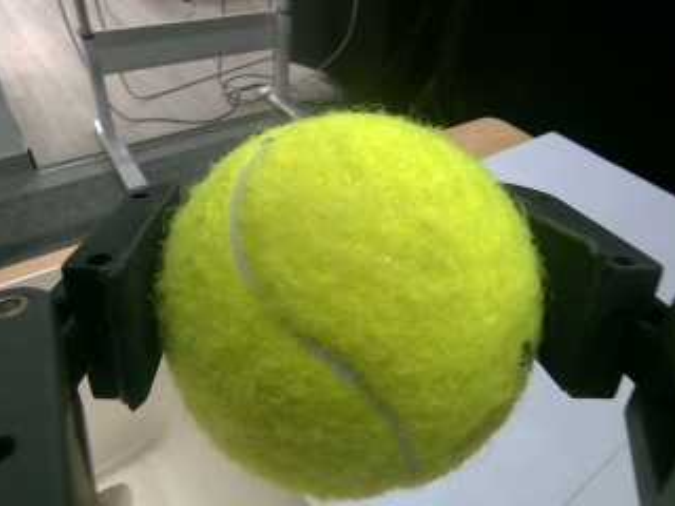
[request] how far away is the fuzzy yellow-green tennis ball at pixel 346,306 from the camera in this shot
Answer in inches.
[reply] approx. 2.7 in
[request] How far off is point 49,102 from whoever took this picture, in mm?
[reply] approx. 1846 mm
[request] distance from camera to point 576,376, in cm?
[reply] approx. 8.8 cm
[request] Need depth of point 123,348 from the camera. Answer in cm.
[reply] approx. 7.8 cm
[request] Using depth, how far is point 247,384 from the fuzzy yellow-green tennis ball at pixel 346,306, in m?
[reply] approx. 0.021 m
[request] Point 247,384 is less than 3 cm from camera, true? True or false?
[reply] false
